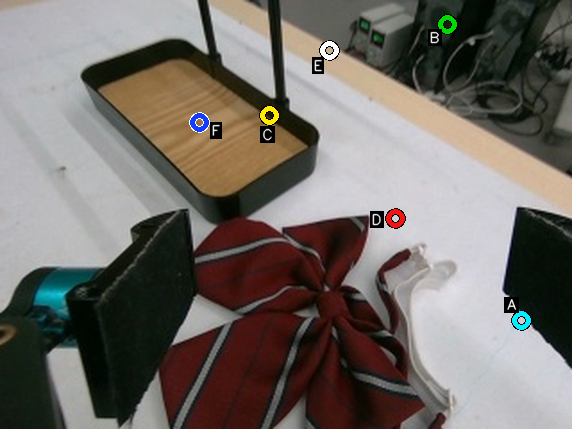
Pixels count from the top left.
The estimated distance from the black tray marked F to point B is 129.6 centimetres.
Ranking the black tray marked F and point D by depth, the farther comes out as the black tray marked F.
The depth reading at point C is 31.7 centimetres.
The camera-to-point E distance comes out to 44.8 centimetres.
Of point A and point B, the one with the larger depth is point B.
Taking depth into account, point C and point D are 13.3 centimetres apart.
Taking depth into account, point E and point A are 35.3 centimetres apart.
